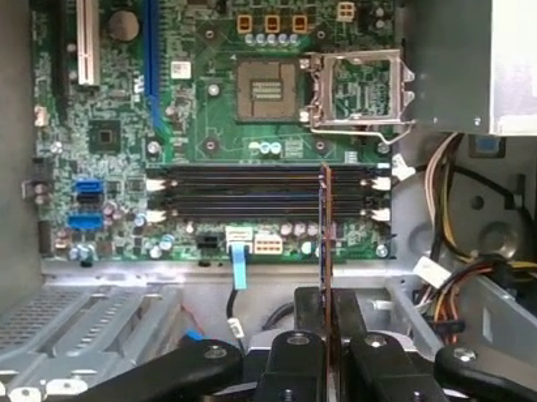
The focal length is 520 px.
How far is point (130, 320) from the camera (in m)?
0.305
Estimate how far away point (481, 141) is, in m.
0.368
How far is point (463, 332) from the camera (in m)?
0.346
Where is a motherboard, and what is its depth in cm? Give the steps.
Position in the image: (201, 85)
Opposite edges: (34, 81), (400, 86)
Span in pixels = √((400 - 34)² + (86 - 81)²) = 366 px
True span ≈ 24.5 cm
Depth = focal length × true span / span in pixels = 520 × 24.5 / 366 = 34.8 cm
